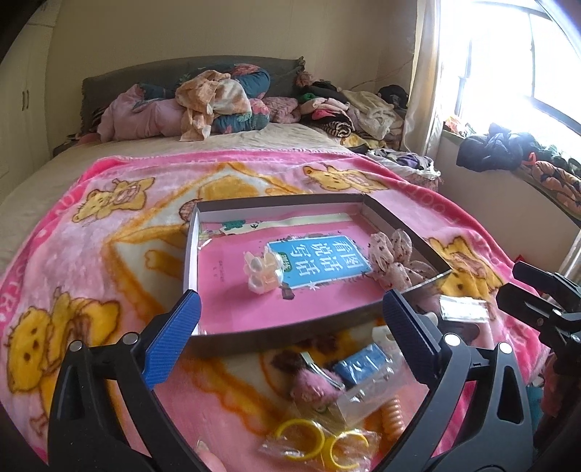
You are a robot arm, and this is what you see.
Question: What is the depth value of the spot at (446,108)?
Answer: around 134.2 cm

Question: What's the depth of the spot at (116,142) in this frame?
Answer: around 95.9 cm

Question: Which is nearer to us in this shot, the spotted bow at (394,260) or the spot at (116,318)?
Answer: the spot at (116,318)

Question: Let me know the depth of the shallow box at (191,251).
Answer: around 23.9 cm

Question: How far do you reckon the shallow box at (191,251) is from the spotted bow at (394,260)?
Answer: around 24.9 cm

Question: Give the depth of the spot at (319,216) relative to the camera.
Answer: around 38.2 cm

